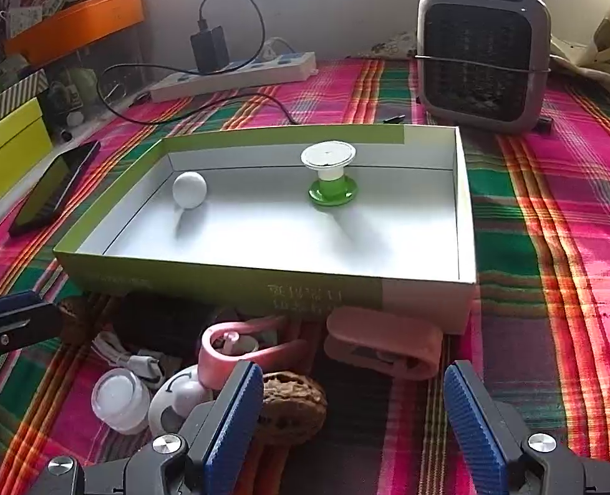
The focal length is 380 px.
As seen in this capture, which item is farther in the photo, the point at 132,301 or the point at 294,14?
the point at 294,14

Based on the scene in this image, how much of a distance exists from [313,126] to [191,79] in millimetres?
350

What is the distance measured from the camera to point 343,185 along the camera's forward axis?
246 millimetres

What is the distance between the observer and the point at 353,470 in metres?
0.12

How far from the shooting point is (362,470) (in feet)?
0.41

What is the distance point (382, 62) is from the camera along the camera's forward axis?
521 mm

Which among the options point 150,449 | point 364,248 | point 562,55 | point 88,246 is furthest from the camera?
point 562,55

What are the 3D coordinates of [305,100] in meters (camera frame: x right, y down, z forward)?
(-0.003, -0.166, 0.413)

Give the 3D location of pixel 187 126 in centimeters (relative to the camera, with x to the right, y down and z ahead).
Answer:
(-14.0, -14.2, 42.1)

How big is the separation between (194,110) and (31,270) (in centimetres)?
29.7

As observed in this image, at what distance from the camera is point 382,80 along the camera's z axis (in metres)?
0.45

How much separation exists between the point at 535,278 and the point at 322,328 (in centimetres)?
11.5

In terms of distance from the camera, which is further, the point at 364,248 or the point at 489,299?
the point at 364,248

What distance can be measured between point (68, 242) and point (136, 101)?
47.7 centimetres

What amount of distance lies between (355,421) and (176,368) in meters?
0.09

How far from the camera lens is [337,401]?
14.8 centimetres

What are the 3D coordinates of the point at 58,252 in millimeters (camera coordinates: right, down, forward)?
(-155, 1, 204)

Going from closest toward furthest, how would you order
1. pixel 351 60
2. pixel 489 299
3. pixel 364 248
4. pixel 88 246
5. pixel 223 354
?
pixel 223 354
pixel 489 299
pixel 364 248
pixel 88 246
pixel 351 60

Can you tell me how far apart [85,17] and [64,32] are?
43 mm

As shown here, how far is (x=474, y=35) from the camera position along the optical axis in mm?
257

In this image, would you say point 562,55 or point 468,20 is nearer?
point 468,20

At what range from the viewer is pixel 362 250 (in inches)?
8.29

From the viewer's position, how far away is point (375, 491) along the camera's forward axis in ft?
0.38
